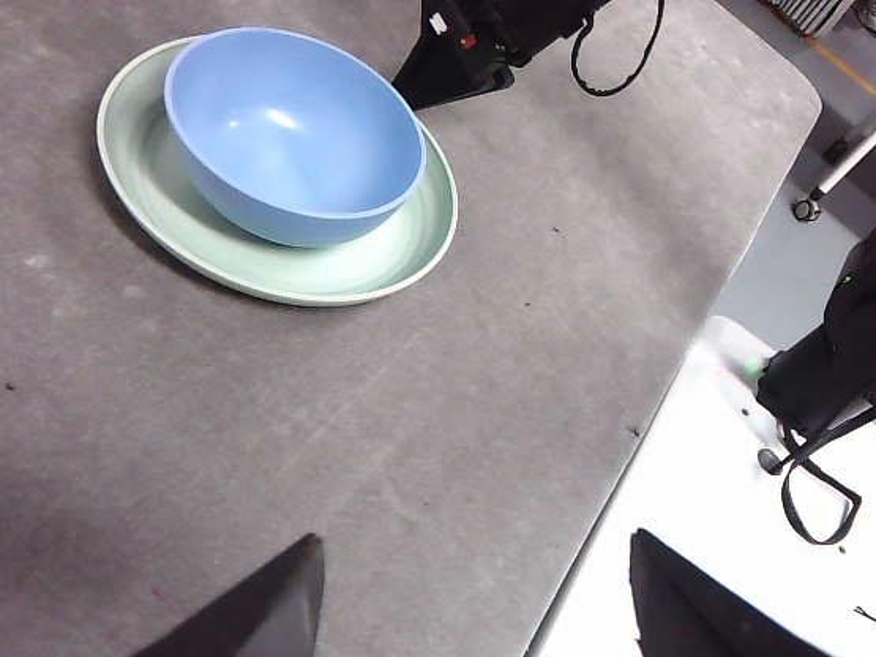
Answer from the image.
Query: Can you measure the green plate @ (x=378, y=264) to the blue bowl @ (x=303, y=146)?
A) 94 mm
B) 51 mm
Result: A)
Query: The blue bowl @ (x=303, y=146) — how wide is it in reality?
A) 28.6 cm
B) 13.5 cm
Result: B)
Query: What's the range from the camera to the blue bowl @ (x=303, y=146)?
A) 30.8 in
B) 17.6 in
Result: B)
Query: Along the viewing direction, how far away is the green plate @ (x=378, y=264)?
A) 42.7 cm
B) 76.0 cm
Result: A)
